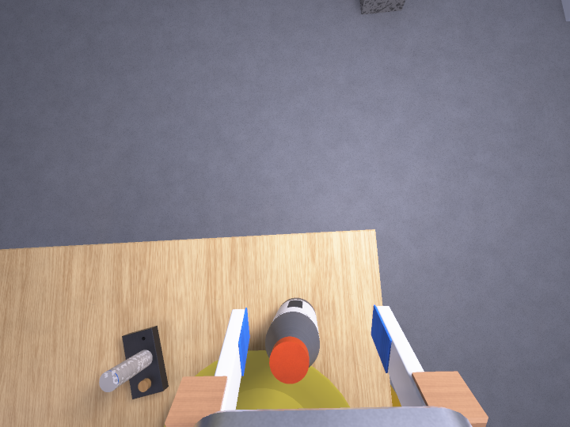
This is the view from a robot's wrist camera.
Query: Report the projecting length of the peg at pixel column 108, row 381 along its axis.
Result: 6.5 cm
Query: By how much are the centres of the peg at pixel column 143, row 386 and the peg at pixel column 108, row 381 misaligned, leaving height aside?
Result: 3.0 cm
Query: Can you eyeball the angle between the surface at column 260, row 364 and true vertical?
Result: 64 degrees
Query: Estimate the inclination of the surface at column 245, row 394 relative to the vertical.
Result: 88 degrees
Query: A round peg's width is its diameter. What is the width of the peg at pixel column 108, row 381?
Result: 2.0 cm
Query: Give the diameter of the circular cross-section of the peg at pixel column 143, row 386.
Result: 1.3 cm
